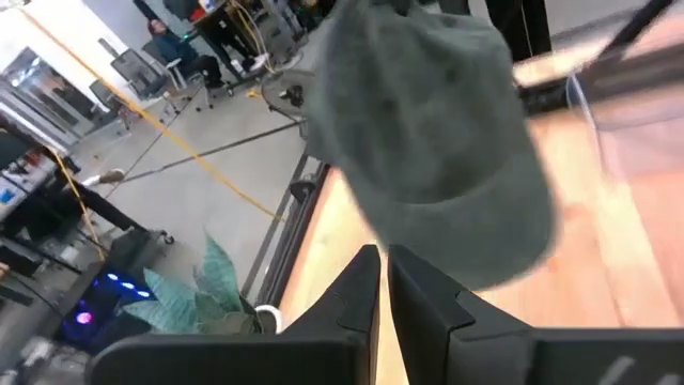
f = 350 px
**Does the camera see the spot at column 95, row 327 at a greater distance than the spot at column 605, row 248? (Y/N)**
Y

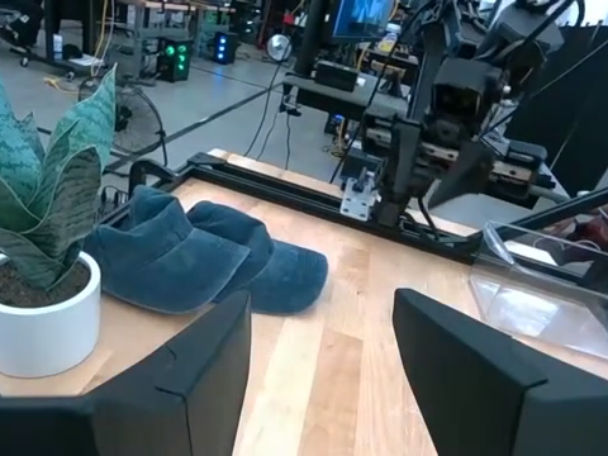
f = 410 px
**Does the camera see the spot at column 509, row 62 at a greater distance than the spot at column 331, row 198? (Y/N)**
N

